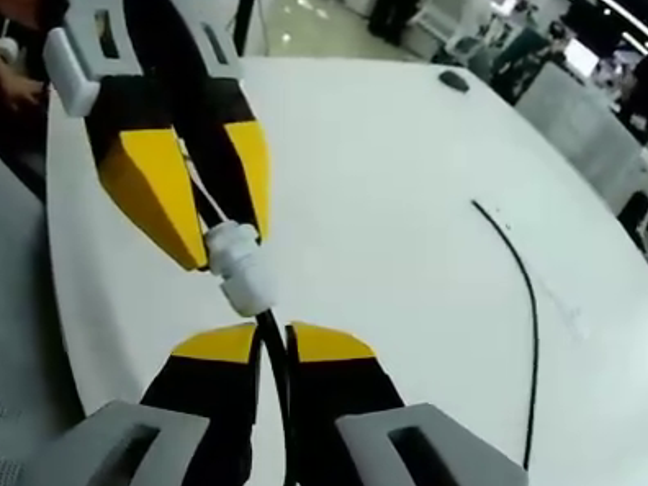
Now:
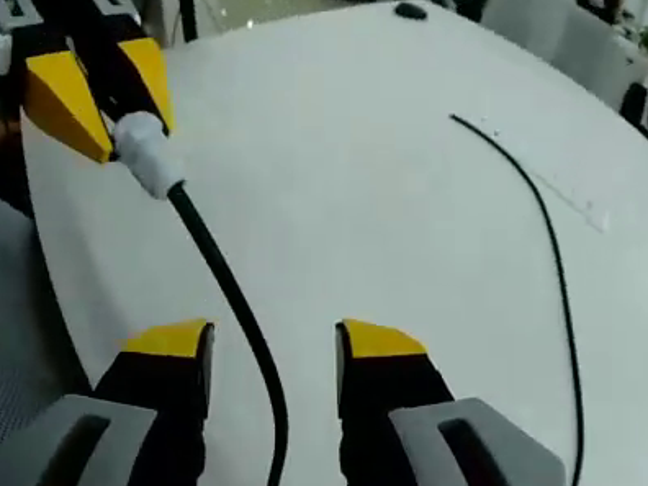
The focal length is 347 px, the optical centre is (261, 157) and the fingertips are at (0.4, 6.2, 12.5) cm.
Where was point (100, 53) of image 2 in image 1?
[202, 132]
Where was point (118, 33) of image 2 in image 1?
[225, 110]
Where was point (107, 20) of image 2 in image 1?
[212, 85]
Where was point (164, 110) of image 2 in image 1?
[261, 216]
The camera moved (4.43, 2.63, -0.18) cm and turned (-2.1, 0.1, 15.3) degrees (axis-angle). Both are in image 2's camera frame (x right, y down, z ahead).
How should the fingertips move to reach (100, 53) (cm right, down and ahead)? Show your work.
Same point in image 1: (202, 132)
Lens distortion: too large to triangulate
Estimated depth ≈ 14.0 cm
Right of the camera ≈ -7.3 cm
Down from the camera ≈ -4.7 cm
From the fingertips = (right, down, depth) - fingertips = (-7.3, -4.7, 14.0) - (0.4, 6.2, 12.5) = (-7.7, -10.9, 1.5) cm
Between the fingers? no
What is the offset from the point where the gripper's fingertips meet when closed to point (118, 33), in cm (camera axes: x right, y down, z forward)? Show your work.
Same point in image 1: (225, 110)
Lens distortion: too large to triangulate
Estimated depth ≈ 13.9 cm
Right of the camera ≈ -6.4 cm
Down from the camera ≈ -5.5 cm
From the fingertips = (right, down, depth) - fingertips = (-6.4, -5.5, 13.9) - (0.4, 6.2, 12.5) = (-6.8, -11.7, 1.4) cm
Between the fingers? no
